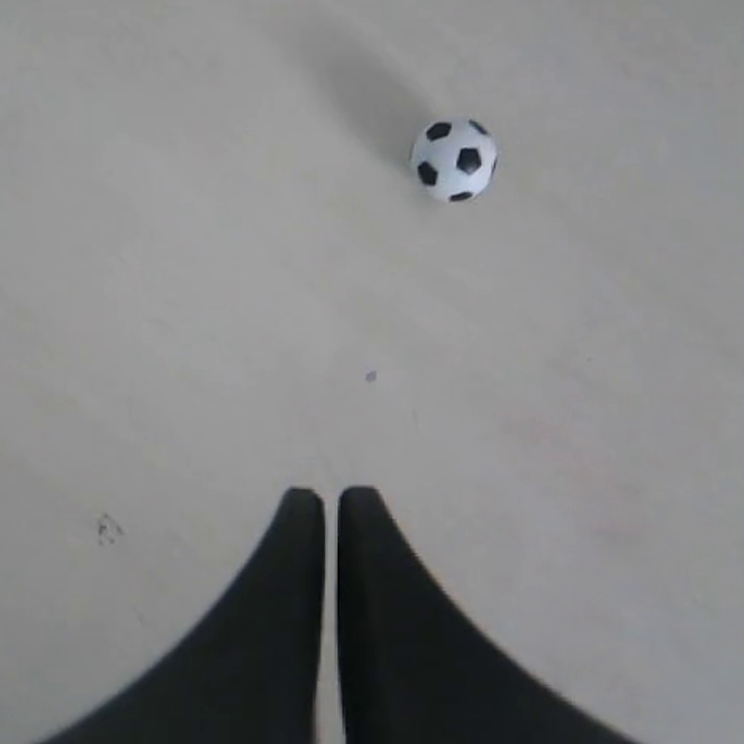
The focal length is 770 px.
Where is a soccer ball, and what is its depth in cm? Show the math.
Position in the image: (455, 153)
Endpoints: (410, 160), (496, 160)
Apparent size = 496 - 410 = 86 px
Real size ≈ 3.5 cm
Distance from the camera = focal length · real size / apparent size = 770 · 3.5 / 86 = 31.3 cm
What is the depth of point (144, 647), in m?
0.310
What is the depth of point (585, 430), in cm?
32.0
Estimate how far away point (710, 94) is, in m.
0.346
